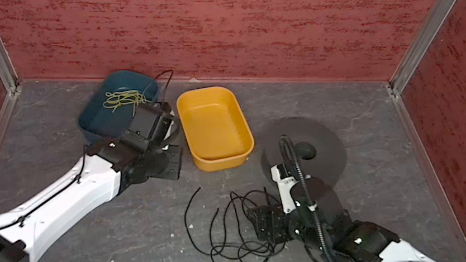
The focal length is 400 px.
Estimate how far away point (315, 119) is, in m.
1.153
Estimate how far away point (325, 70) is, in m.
1.239
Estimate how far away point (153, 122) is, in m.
0.660
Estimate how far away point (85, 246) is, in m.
0.920
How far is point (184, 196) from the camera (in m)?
0.991
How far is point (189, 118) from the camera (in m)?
1.165
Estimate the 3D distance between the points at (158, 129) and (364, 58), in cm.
79.9
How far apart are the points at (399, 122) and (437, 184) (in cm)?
19.8
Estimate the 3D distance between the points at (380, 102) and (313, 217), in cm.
69.9
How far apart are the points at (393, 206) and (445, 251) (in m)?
0.138
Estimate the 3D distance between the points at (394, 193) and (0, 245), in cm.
91.3
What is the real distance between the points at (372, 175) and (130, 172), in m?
0.710
